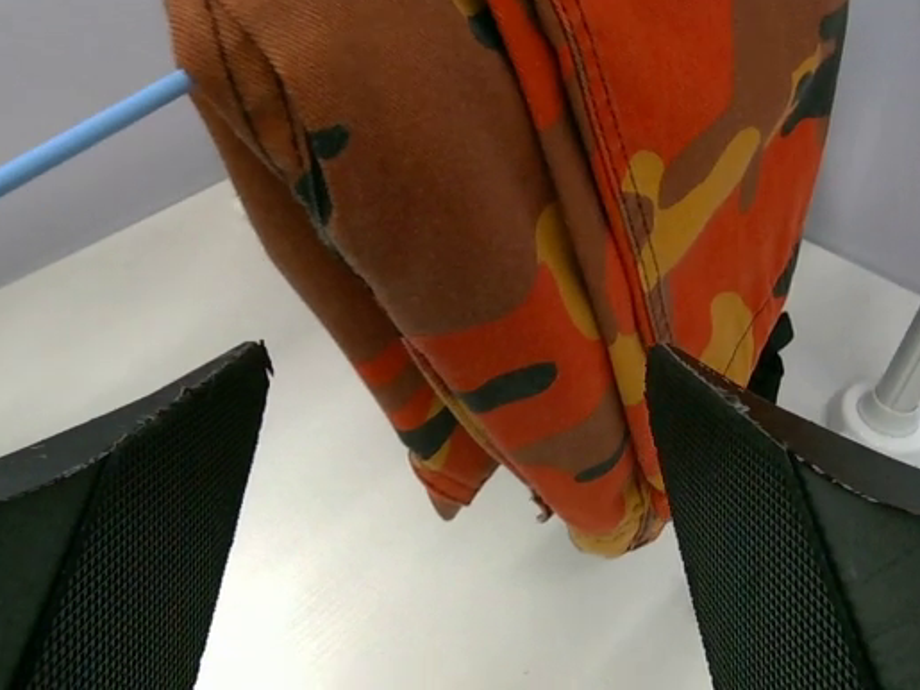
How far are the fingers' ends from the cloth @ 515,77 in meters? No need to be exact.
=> 0.06 m
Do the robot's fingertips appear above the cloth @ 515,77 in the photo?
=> no
